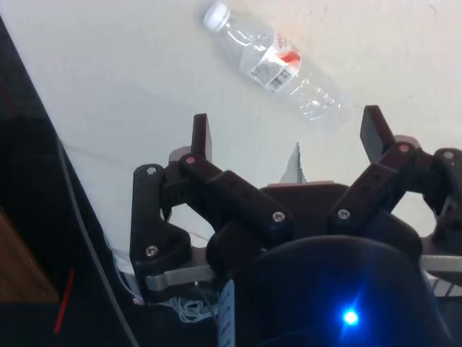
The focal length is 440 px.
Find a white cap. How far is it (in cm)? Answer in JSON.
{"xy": [217, 16], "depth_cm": 55.1}
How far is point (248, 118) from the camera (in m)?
0.661
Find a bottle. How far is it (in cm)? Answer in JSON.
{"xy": [262, 54], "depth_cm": 51.7}
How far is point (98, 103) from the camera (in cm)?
64.7
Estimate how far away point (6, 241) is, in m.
1.002
